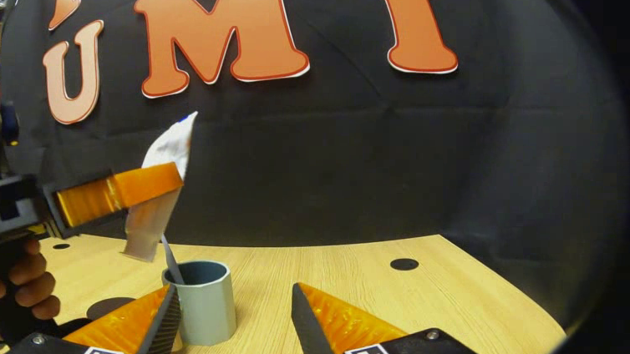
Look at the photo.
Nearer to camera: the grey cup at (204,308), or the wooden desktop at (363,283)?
The grey cup.
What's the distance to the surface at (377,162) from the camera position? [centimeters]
Approximately 51cm.
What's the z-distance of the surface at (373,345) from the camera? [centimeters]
Approximately 8cm.
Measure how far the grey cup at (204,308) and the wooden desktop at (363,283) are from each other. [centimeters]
Approximately 24cm.
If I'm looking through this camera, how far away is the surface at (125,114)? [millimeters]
Approximately 475mm.
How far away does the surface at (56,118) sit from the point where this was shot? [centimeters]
Approximately 47cm.
